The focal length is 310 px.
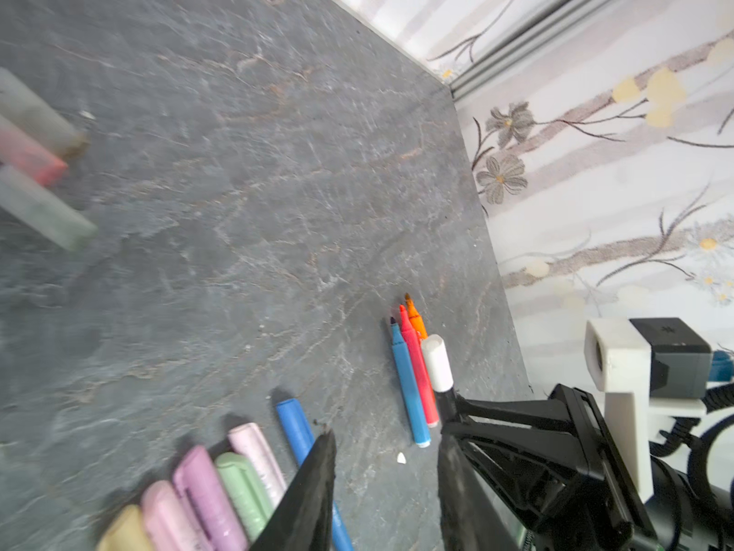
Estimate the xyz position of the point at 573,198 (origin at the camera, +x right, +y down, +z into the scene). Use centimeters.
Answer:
(41.0, -14.4, 58.5)

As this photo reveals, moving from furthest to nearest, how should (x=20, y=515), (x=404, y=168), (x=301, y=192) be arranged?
(x=404, y=168), (x=301, y=192), (x=20, y=515)

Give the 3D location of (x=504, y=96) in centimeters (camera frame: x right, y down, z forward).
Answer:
(29.5, -35.7, 63.4)

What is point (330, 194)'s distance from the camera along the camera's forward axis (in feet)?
0.959

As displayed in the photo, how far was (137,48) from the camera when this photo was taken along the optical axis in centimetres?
19.4

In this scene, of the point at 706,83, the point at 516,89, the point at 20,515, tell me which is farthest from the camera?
the point at 516,89

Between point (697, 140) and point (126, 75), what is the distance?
738 millimetres

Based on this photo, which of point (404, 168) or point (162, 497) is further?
point (404, 168)

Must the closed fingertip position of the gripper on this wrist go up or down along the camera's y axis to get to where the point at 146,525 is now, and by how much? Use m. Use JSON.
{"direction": "down", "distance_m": 0.053}

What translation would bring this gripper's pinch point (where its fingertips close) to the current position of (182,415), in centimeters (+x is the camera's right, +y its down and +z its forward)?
(-10.4, 2.0, 7.6)

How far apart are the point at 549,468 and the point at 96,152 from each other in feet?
0.956

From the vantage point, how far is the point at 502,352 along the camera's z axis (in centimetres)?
52.6

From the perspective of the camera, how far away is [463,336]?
429 mm

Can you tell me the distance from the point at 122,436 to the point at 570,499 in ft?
0.761

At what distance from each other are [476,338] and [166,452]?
1.325 ft

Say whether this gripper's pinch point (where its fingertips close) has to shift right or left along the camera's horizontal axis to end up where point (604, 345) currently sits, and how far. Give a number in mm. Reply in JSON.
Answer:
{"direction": "right", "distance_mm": 112}

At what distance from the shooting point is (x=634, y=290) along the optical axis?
0.548 m

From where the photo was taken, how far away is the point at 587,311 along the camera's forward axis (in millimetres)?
601

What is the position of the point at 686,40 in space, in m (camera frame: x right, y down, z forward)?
(0.510, -0.351, 0.455)

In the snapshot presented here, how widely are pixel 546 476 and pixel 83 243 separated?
0.270 meters

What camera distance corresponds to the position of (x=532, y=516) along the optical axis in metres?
0.184

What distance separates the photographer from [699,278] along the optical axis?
0.491 m

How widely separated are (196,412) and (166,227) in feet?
0.325

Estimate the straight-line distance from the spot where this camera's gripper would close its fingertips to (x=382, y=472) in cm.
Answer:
20.1

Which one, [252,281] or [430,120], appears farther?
[430,120]

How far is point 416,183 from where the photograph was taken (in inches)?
16.68

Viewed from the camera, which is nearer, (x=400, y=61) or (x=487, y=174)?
(x=400, y=61)
